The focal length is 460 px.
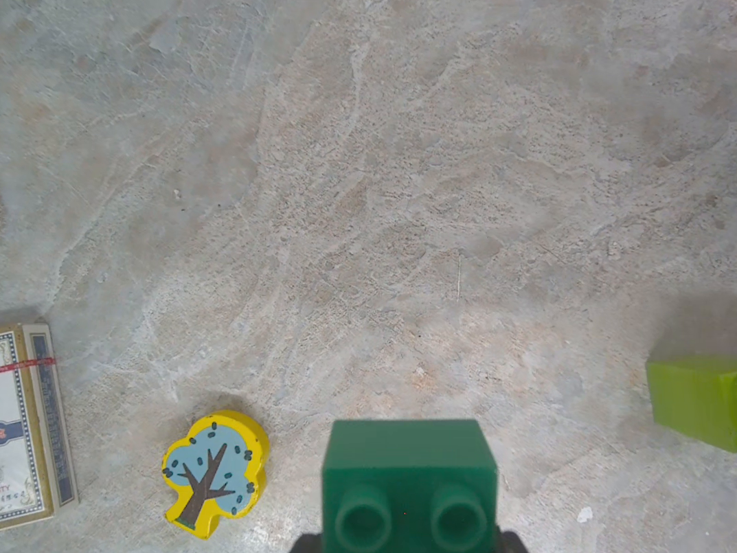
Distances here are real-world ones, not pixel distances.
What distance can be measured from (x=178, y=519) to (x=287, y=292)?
11.2 centimetres

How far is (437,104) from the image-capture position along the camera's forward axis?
0.797ft

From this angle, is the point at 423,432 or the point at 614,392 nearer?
the point at 423,432

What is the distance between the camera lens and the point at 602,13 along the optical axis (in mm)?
241

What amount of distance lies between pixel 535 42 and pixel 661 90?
0.240ft

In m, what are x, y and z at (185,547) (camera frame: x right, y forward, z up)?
(-0.089, 0.235, -0.125)

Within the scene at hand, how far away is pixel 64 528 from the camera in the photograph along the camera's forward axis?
0.239 metres

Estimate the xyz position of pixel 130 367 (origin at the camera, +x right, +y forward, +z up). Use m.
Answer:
(-0.118, 0.245, -0.043)

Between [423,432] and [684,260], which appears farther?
[684,260]

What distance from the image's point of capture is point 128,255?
246mm

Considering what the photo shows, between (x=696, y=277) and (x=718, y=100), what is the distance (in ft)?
0.302

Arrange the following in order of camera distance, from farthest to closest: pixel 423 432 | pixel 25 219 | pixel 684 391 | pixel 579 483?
pixel 25 219, pixel 579 483, pixel 684 391, pixel 423 432

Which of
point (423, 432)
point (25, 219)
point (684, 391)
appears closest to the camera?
point (423, 432)

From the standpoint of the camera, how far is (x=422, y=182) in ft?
0.790

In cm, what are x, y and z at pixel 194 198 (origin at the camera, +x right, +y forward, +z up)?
(-8.7, 24.6, 3.7)

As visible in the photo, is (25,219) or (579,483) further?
(25,219)

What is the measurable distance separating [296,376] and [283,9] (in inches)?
7.08

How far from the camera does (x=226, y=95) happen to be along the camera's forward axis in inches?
9.81

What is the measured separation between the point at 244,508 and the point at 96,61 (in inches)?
8.77

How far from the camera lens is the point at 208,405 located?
24.2 centimetres

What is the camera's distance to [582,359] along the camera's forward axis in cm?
23.2

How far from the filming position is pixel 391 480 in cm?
7.7

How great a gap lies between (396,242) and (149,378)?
0.140 metres
